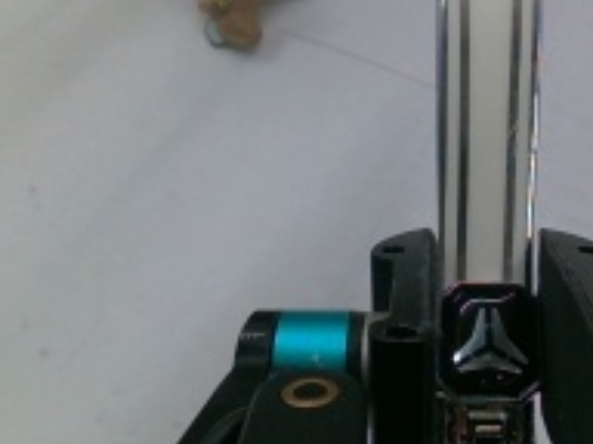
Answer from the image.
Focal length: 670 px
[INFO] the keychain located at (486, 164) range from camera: 92 mm
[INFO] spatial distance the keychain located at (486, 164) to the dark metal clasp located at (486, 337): 25 mm
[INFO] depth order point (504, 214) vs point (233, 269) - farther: Point (233, 269)
